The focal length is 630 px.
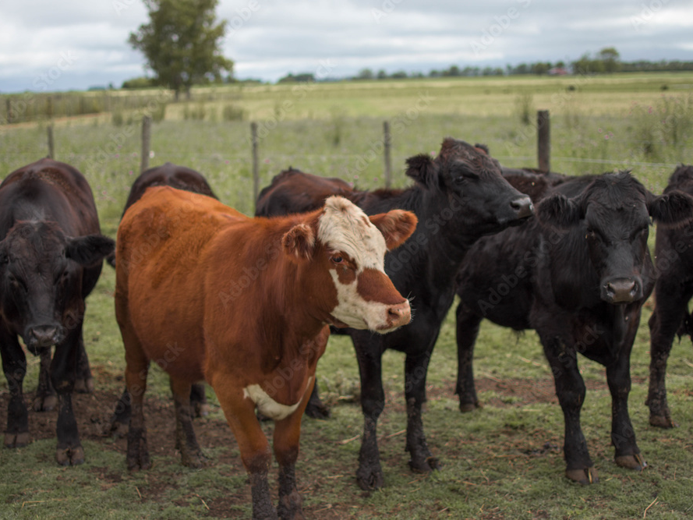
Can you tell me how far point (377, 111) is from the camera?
41.8 metres

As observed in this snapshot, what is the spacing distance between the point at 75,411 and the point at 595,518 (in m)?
4.40

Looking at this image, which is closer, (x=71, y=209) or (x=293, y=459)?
(x=293, y=459)

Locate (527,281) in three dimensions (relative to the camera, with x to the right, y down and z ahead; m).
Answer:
(1.45, 0.17, 5.07)

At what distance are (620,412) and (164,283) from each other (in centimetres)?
337

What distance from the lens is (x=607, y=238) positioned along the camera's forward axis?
4.22 m

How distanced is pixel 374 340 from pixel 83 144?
20.3 metres

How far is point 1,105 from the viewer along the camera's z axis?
2894 cm

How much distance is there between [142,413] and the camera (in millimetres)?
4791

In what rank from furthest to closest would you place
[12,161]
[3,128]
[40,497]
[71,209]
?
[3,128] → [12,161] → [71,209] → [40,497]

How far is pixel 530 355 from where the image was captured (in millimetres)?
7122

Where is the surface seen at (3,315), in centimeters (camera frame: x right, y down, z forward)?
(-266, 43, 485)

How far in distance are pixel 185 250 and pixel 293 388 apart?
4.24 feet

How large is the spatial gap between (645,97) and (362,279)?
2762cm

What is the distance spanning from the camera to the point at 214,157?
17.6m

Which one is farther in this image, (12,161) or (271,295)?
(12,161)

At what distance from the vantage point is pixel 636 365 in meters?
6.66

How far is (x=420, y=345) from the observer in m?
4.61

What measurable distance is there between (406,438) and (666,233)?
113 inches

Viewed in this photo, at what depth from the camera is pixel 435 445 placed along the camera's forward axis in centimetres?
512

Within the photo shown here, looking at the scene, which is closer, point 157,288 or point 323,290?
point 323,290

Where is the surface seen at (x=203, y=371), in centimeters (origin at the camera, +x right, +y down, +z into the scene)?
(-88, 69, 388)

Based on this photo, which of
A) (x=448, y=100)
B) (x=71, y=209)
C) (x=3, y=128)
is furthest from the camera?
(x=448, y=100)
